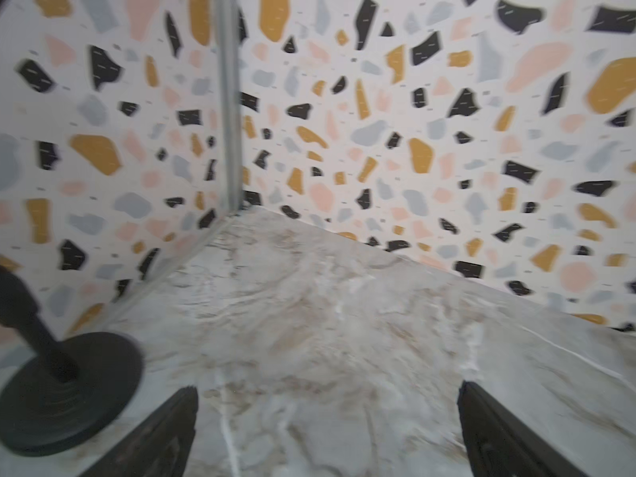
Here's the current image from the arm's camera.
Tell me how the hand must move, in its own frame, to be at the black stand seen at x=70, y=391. 9.8 in to the left, 5.8 in down, 4.4 in forward
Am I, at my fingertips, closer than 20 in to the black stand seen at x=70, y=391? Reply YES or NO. YES
